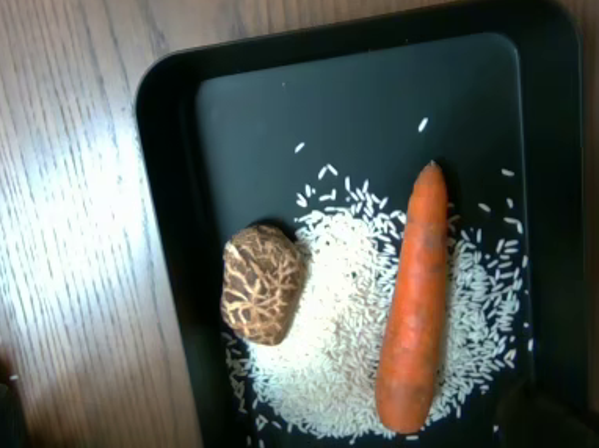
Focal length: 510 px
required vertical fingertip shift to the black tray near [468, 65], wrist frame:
3.7 cm up.
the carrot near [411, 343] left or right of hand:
Right.
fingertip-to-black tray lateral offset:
9.8 cm to the right.
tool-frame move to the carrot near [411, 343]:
7.5 cm to the right / 8.9 cm down / 13.0 cm forward.
